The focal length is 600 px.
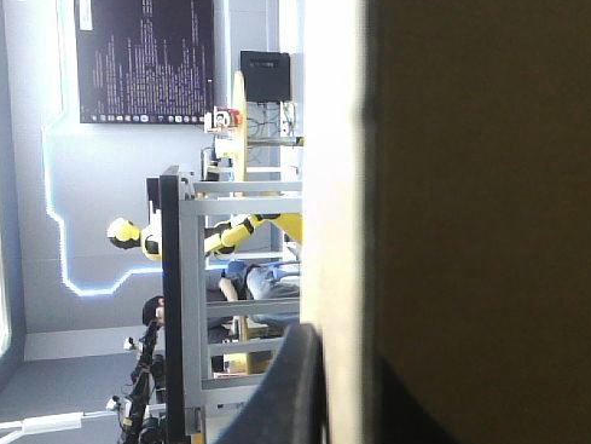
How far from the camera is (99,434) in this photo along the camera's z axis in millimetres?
3794

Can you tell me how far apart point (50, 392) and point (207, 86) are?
113.02 inches

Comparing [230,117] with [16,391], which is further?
[16,391]

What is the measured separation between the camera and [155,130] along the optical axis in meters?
5.452

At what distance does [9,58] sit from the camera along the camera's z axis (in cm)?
515.1

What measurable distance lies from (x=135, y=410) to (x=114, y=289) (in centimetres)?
386.4

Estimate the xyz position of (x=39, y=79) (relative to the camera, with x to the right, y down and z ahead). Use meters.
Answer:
(-2.177, -1.220, 5.215)

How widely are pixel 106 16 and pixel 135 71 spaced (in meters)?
0.507

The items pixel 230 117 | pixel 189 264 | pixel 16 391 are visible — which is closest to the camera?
pixel 189 264

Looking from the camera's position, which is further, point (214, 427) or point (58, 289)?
point (58, 289)

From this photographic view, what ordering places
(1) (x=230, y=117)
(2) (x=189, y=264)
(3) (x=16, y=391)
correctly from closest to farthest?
(2) (x=189, y=264) → (1) (x=230, y=117) → (3) (x=16, y=391)

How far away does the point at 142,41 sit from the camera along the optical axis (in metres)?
5.314

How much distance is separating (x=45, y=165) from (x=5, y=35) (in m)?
1.109

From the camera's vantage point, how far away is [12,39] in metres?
5.130

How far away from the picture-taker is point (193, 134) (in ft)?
18.124

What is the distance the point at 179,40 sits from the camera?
5.376m

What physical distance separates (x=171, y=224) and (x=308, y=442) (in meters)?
1.601

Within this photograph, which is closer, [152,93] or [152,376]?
[152,376]

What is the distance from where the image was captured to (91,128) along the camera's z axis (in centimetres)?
534.6

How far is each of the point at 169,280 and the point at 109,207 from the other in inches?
159.47

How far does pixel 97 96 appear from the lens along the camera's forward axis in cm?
531.5

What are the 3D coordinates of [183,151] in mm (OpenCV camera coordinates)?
(-1029, -646, 5531)

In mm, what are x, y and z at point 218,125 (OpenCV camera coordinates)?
(-418, -525, 3250)
